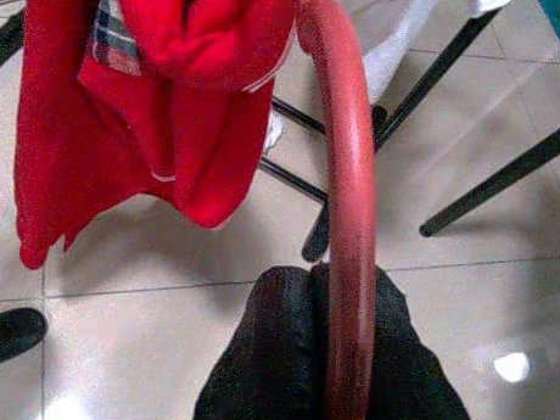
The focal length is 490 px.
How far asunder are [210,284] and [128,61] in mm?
495

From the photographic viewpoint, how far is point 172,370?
730mm

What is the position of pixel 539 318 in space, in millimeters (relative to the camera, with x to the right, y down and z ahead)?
(503, 210, 949)

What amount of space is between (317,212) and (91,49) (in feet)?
1.976

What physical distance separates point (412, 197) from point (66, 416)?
729 mm

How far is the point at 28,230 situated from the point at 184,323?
1.015 ft

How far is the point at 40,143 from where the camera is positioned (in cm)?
43.8

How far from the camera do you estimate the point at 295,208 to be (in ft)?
3.003

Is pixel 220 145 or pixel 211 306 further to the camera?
pixel 211 306

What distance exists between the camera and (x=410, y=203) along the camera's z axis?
39.33 inches

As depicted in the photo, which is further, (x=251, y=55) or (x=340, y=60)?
(x=251, y=55)

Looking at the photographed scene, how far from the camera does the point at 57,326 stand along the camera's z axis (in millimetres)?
716

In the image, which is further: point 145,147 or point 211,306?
point 211,306

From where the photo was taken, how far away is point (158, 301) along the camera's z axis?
2.535 ft

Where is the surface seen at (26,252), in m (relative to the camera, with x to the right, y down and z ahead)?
(-0.300, 0.050, 0.575)

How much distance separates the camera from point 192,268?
81.1cm

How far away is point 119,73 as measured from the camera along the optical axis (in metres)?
0.382
